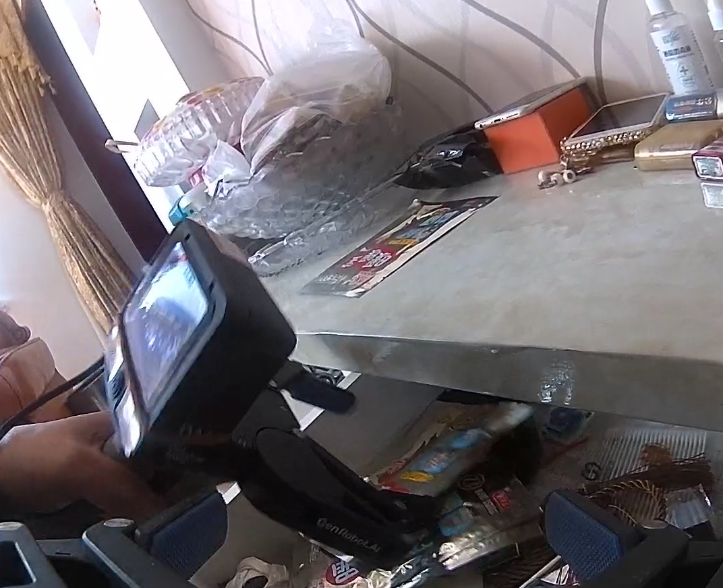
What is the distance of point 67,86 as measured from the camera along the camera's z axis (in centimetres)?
184.7

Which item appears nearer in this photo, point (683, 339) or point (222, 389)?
point (683, 339)

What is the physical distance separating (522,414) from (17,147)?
2.577 metres

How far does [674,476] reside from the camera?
0.218 meters

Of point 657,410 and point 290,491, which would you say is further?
point 290,491

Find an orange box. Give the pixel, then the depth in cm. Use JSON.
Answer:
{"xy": [540, 125], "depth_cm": 39.6}

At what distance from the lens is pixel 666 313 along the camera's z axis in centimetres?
15.0

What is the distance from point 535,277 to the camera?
0.229 m

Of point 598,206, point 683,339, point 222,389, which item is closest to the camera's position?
point 683,339

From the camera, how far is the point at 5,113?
76.15 inches

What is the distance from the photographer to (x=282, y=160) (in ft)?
1.661

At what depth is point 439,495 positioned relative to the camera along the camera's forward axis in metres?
0.279

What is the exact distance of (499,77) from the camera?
528 mm

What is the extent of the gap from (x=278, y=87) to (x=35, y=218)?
219.4cm

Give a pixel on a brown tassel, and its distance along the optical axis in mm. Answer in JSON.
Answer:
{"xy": [655, 472], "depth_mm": 229}

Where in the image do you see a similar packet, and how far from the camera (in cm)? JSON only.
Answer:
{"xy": [398, 246], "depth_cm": 39.5}

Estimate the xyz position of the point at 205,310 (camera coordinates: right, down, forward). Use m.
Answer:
(-0.054, 0.005, 0.170)

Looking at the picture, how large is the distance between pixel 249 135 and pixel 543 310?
455 millimetres

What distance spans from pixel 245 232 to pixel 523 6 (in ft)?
1.338

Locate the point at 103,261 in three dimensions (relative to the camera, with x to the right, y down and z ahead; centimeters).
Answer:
(-122.3, -19.1, 218.1)

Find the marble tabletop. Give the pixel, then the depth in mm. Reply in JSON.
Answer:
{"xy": [628, 287], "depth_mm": 179}
